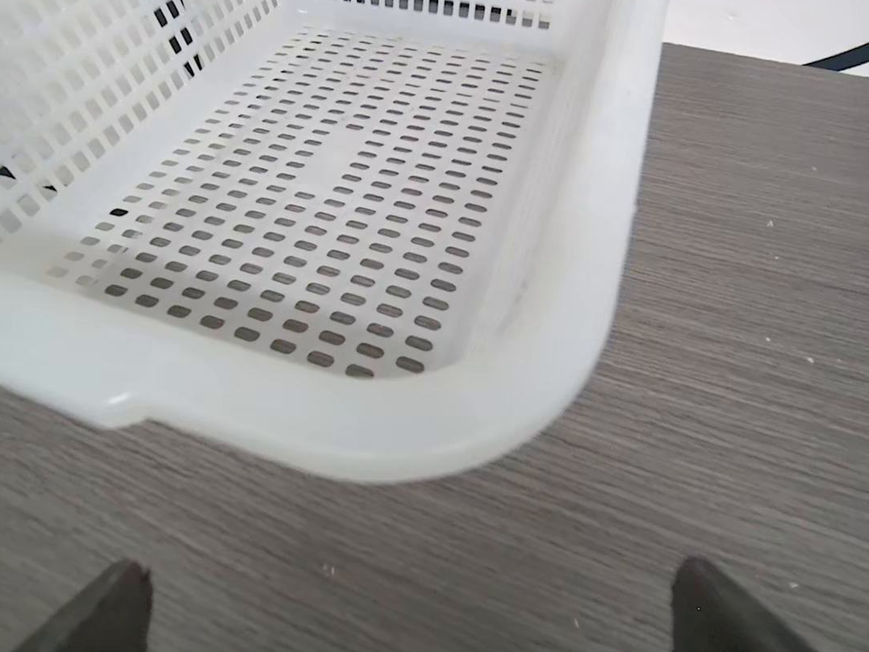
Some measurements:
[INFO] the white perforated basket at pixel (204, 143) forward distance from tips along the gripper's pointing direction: 231 millimetres.
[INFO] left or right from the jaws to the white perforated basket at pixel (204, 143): Left.
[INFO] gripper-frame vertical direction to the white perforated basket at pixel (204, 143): Up.
